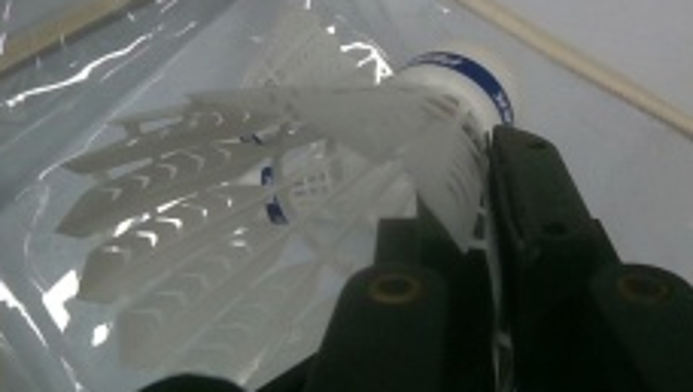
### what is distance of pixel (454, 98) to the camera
around 13.2 cm

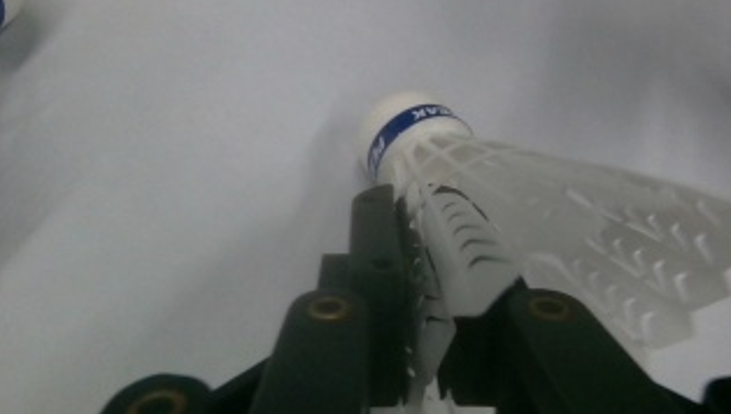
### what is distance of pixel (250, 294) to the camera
around 11.6 cm

